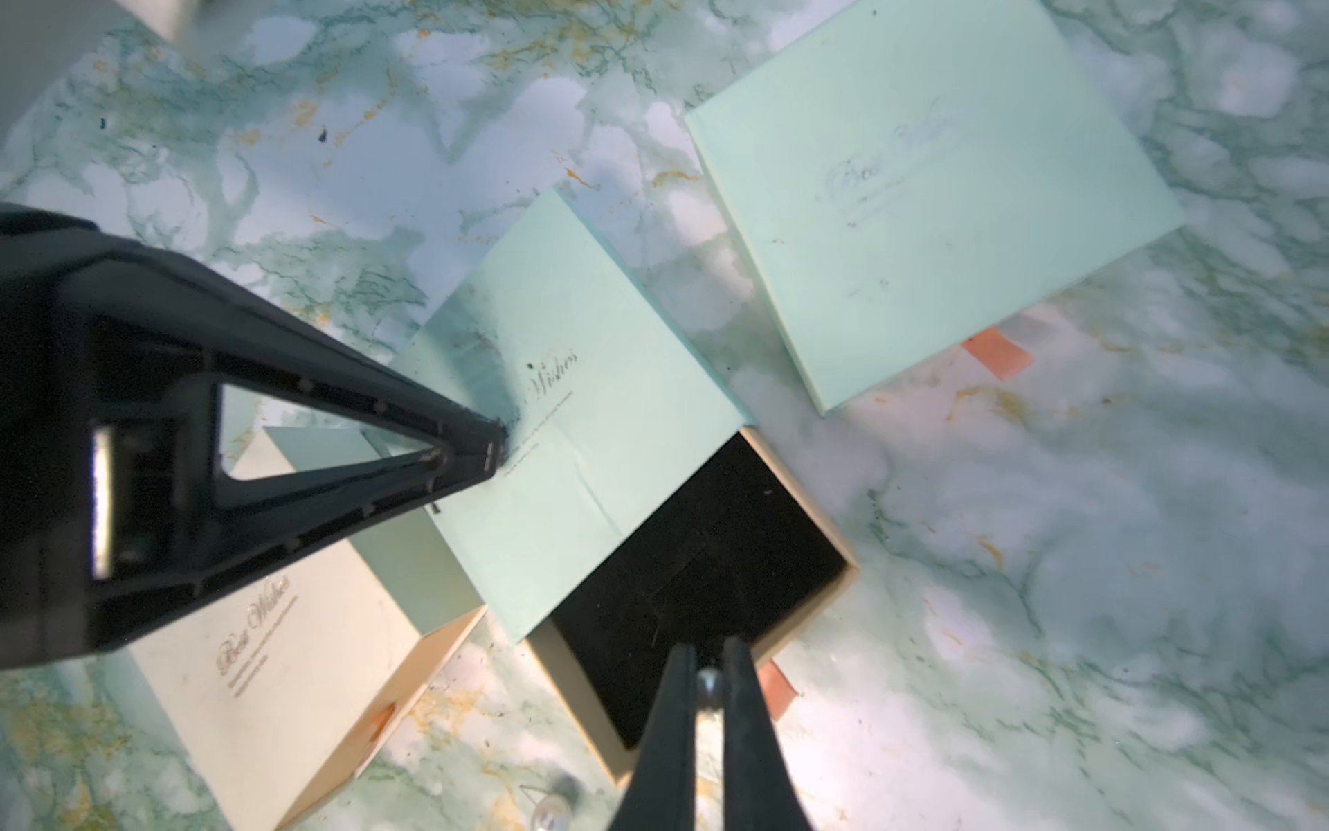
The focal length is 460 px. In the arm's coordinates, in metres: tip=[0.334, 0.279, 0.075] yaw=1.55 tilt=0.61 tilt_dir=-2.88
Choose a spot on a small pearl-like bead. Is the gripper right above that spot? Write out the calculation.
Small pearl-like bead: pixel (708, 679)
Going straight down, the gripper lands at: (716, 617)
Error right in the image ≈ 0.005 m
Error up in the image ≈ 0.003 m
Image right, in the arm's axes = (cos(yaw), sin(yaw)) = (cos(1.55), sin(1.55)) = (0.021, 1.000)
Image up, in the arm's axes = (-sin(yaw), cos(yaw)) = (-1.000, 0.021)
Move = error right * image right + error up * image up = 0.005 * (0.021, 1.000) + 0.003 * (-1.000, 0.021) = (-0.003, 0.005) m
Goal = tip + move = (0.334, 0.279) + (-0.003, 0.005) = (0.331, 0.284) m
Distance to move = sqrt((-0.003)^2 + 0.005^2) = 0.006 m
Lined up (within 0.02 m)? 0.006 < 0.02, so yes
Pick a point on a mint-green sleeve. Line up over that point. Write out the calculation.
Mint-green sleeve: pixel (576, 402)
Going straight down, the gripper lands at: (716, 617)
Error right in the image ≈ -0.039 m
Error up in the image ≈ 0.056 m
Image right, in the arm's axes = (cos(yaw), sin(yaw)) = (cos(1.55), sin(1.55)) = (0.021, 1.000)
Image up, in the arm's axes = (-sin(yaw), cos(yaw)) = (-1.000, 0.021)
Move = error right * image right + error up * image up = -0.039 * (0.021, 1.000) + 0.056 * (-1.000, 0.021) = (-0.057, -0.038) m
Goal = tip + move = (0.334, 0.279) + (-0.057, -0.038) = (0.277, 0.241) m
Distance to move = sqrt((-0.057)^2 + (-0.038)^2) = 0.069 m
Lined up already (within 0.02 m)? 0.069 >= 0.02, so no
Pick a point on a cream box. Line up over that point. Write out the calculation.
Cream box: pixel (289, 661)
Going straight down, the gripper lands at: (716, 617)
Error right in the image ≈ -0.141 m
Error up in the image ≈ -0.022 m
Image right, in the arm's axes = (cos(yaw), sin(yaw)) = (cos(1.55), sin(1.55)) = (0.021, 1.000)
Image up, in the arm's axes = (-sin(yaw), cos(yaw)) = (-1.000, 0.021)
Move = error right * image right + error up * image up = -0.141 * (0.021, 1.000) + (-0.022) * (-1.000, 0.021) = (0.019, -0.141) m
Goal = tip + move = (0.334, 0.279) + (0.019, -0.141) = (0.353, 0.138) m
Distance to move = sqrt(0.019^2 + (-0.141)^2) = 0.142 m
Lined up already (within 0.02 m)? 0.142 >= 0.02, so no
